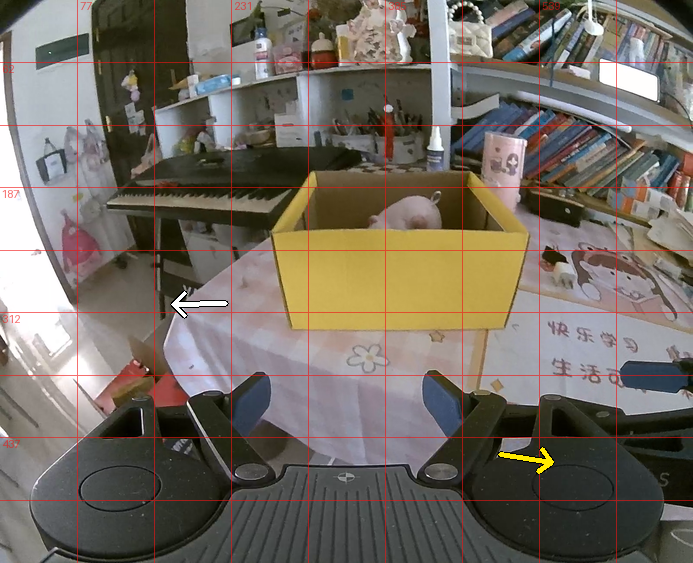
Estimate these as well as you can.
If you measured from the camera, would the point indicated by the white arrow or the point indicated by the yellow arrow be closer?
point indicated by the yellow arrow
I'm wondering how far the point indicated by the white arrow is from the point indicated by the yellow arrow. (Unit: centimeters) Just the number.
144.4
